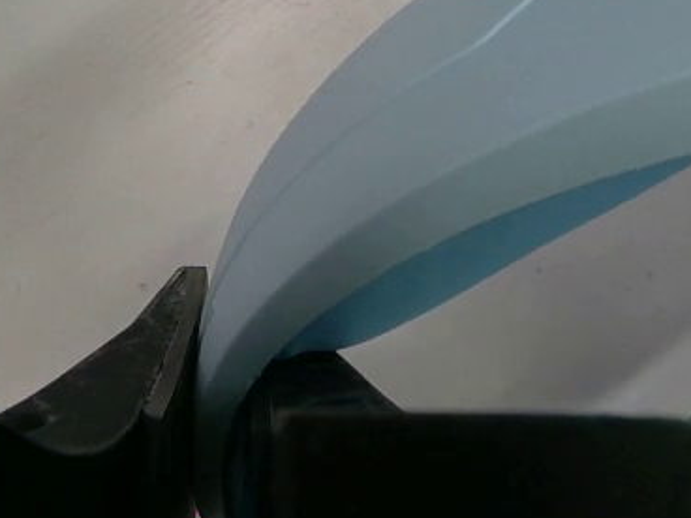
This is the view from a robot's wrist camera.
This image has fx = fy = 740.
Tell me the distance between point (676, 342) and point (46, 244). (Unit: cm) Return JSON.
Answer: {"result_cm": 23.0}
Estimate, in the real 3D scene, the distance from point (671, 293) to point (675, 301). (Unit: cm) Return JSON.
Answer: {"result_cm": 0.3}
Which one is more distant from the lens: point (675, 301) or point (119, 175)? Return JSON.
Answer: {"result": "point (675, 301)"}
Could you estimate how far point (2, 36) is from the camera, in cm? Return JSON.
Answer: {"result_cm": 22.9}
